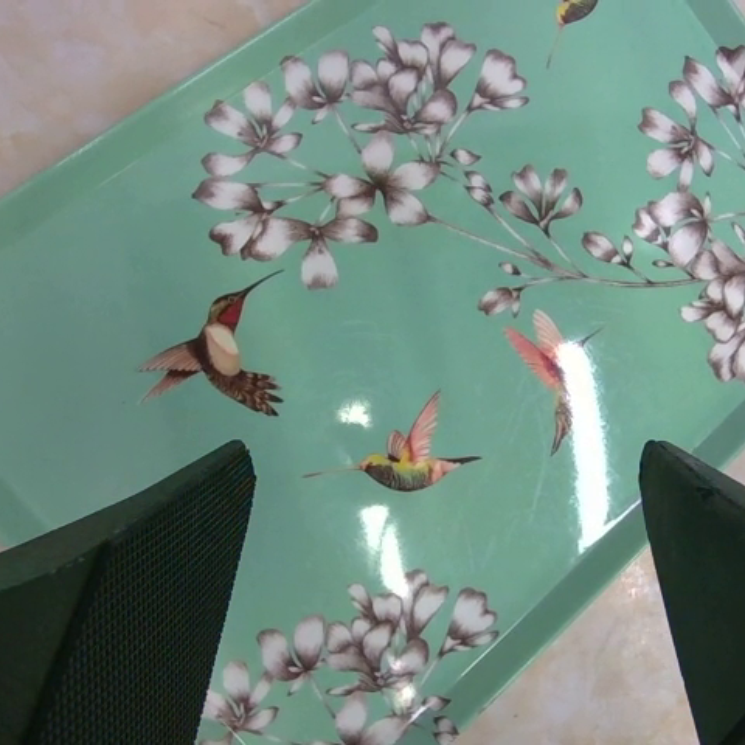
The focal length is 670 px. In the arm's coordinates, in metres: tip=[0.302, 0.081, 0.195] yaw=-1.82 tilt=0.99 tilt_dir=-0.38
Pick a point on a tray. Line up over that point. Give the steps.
Tray: pixel (537, 301)
Spot straight below the gripper: (370, 453)
Offset right in the picture ~ 0.085 m
Offset up in the picture ~ 0.076 m
Picture right, in the arm's axes = (cos(yaw), sin(yaw)) = (cos(-1.82), sin(-1.82)) = (-0.247, -0.969)
Picture up, in the arm's axes = (-sin(yaw), cos(yaw)) = (0.969, -0.247)
Move = offset right * picture right + offset up * picture up = 0.085 * (-0.247, -0.969) + 0.076 * (0.969, -0.247) = (0.053, -0.101) m
Target = tip + move = (0.302, 0.081) + (0.053, -0.101) = (0.355, -0.020) m
Length of the move = sqrt(0.053**2 + (-0.101)**2) = 0.114 m
Lined up before moving (within 0.02 m)? 0.114 >= 0.02, so no
